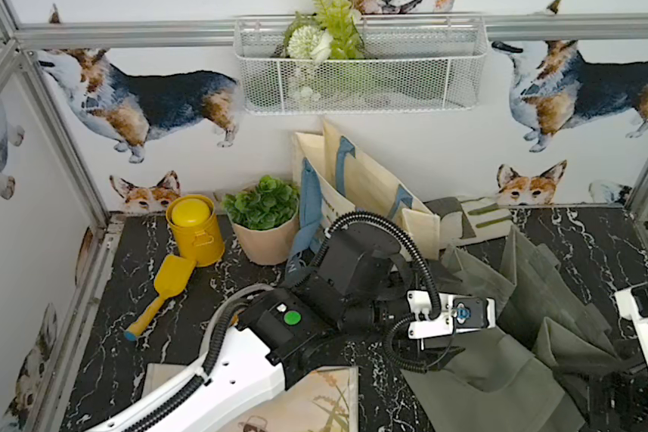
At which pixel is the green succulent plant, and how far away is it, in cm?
(271, 203), 105.0 cm
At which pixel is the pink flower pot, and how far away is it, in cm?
(256, 244), 107.7 cm
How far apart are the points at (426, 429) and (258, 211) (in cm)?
48.6
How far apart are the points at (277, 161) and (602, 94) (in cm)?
64.5
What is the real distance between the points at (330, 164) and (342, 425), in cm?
47.9
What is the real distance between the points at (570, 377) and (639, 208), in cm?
81.8
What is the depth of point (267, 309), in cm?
52.3
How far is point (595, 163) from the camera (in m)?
1.202
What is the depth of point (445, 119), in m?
1.110
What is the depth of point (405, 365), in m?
0.658
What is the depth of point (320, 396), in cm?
91.5
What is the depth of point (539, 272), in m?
0.803
